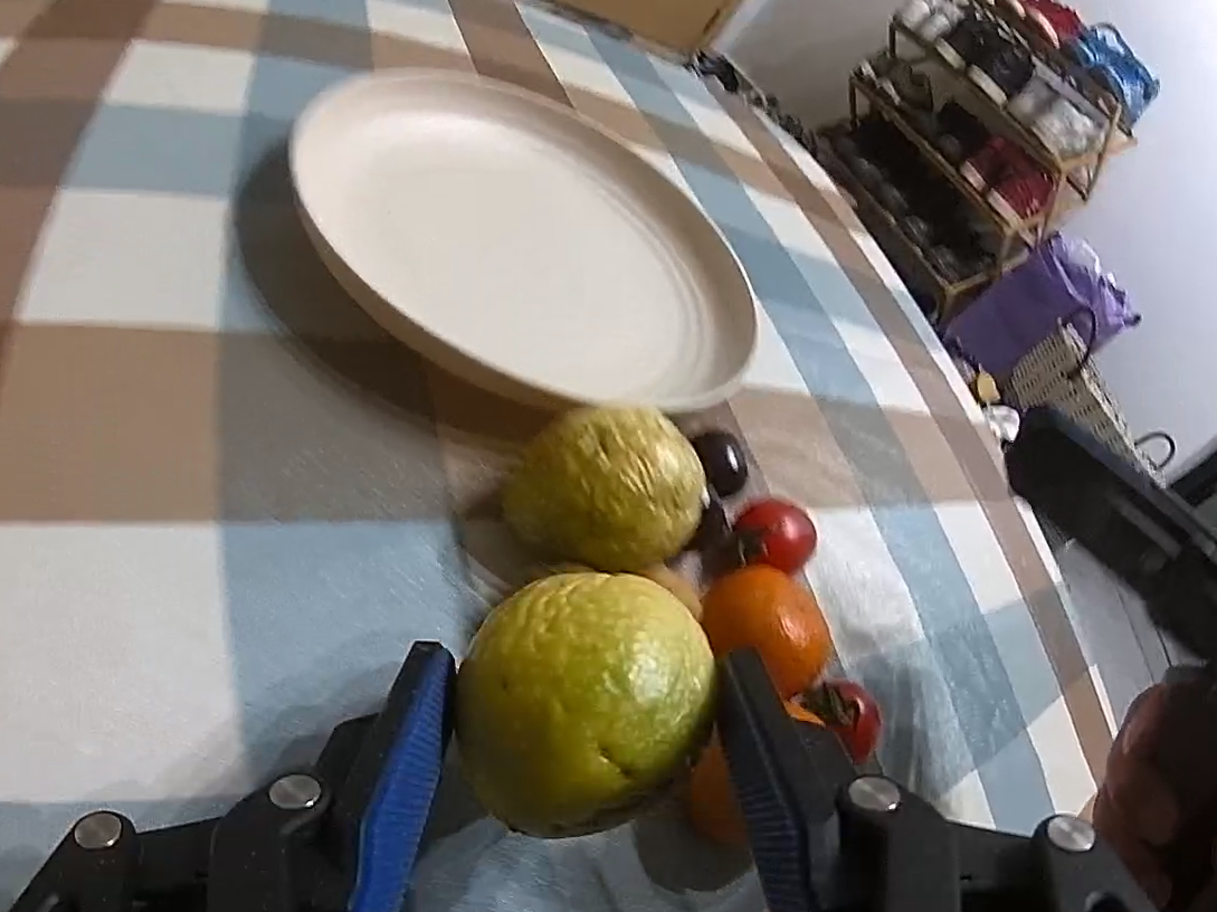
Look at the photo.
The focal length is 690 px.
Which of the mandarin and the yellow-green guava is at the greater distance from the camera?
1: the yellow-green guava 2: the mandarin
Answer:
2
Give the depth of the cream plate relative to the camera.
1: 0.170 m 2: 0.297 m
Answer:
2
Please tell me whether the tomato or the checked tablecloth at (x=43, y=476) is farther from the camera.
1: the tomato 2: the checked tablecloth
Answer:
1
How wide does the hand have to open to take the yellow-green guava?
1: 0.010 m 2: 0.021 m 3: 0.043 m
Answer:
3
